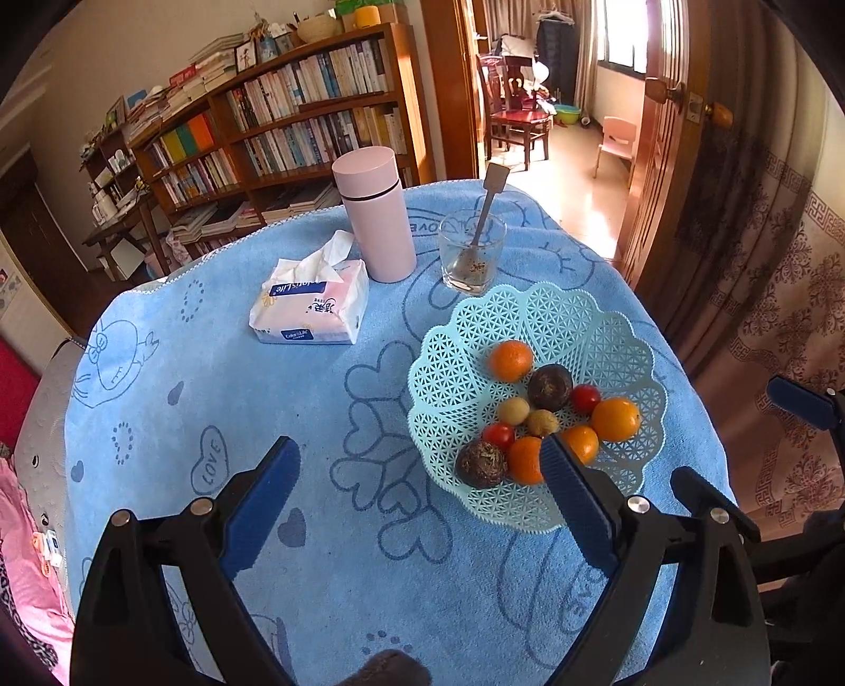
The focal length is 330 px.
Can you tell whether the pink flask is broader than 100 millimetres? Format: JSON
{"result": false}
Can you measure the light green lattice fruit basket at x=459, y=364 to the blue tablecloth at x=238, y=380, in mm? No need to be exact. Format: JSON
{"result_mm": 254}
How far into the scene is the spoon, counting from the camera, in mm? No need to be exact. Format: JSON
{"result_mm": 317}
